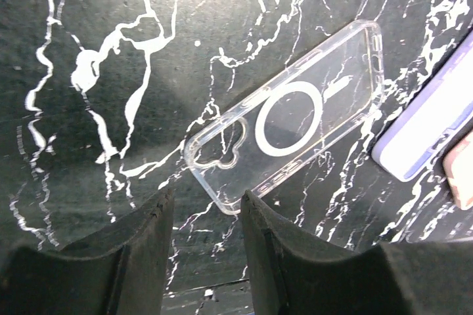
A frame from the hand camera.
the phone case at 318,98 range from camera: 202 mm.
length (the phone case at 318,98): 162 mm.
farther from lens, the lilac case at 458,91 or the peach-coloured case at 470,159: The peach-coloured case.
